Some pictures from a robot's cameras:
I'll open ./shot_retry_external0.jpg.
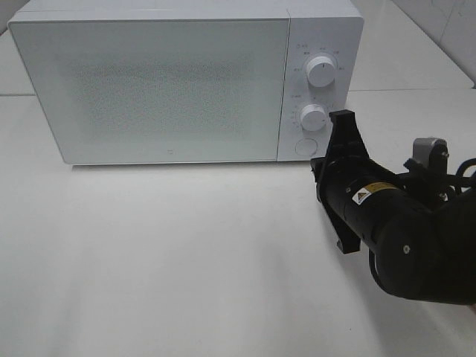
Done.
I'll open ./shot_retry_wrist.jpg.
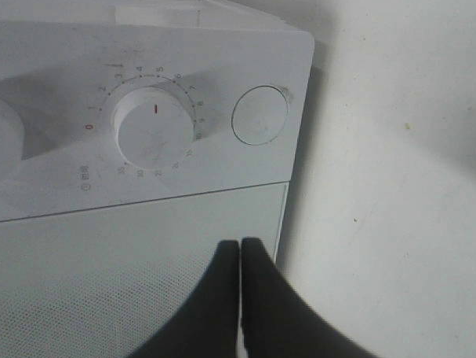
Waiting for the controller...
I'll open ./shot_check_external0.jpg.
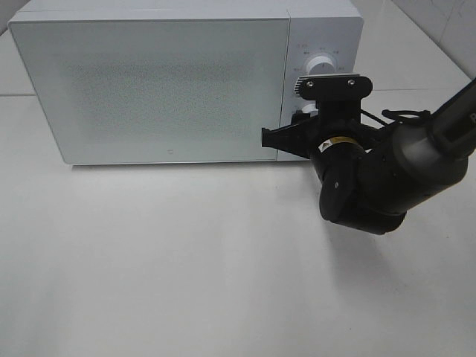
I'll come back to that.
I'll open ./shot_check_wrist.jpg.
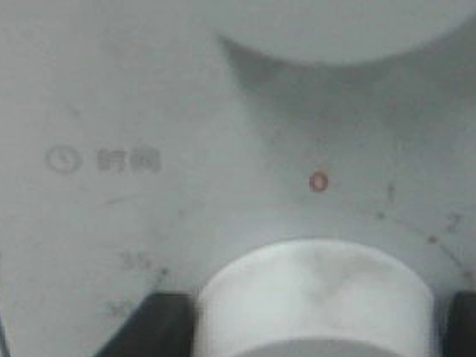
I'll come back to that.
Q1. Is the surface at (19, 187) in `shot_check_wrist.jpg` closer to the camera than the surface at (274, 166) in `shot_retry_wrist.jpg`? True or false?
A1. True

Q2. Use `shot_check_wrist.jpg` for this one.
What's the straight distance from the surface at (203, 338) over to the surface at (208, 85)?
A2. 3.4 centimeters

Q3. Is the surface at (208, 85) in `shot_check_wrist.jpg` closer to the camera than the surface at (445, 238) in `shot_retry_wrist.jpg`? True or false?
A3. True

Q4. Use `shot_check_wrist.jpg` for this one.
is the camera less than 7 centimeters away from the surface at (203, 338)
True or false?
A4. False

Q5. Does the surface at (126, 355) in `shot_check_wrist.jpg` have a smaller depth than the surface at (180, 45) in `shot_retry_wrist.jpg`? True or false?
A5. True

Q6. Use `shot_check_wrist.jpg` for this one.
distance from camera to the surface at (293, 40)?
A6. 8.0 centimeters

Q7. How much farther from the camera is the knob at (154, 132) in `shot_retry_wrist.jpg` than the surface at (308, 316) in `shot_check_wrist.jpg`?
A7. 7.8 centimeters

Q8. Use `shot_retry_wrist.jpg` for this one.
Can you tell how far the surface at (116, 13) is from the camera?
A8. 19.2 centimeters

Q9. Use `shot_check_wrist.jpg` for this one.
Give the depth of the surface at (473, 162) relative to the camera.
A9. 10.4 centimeters

